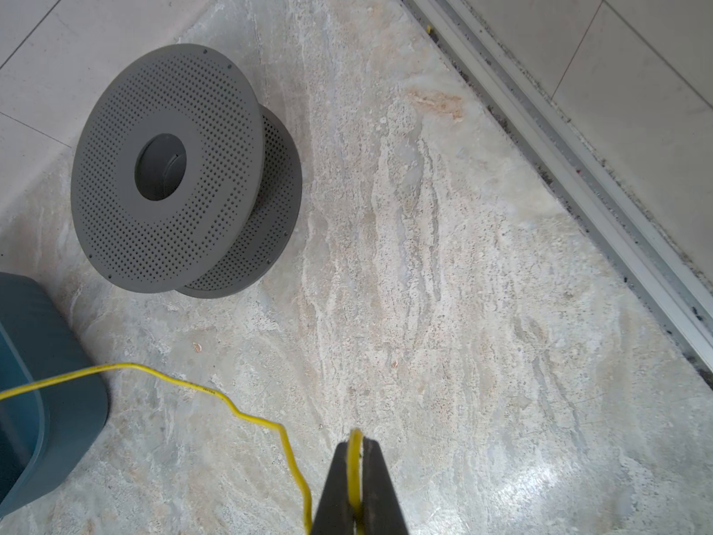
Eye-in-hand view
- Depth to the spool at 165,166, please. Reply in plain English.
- It's about 0.274 meters away.
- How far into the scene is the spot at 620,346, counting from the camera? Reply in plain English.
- 0.210 meters or so.
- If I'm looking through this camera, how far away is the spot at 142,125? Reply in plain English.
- Around 0.271 meters.
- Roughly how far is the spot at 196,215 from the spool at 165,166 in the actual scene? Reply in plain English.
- Around 0.070 meters, point to point.
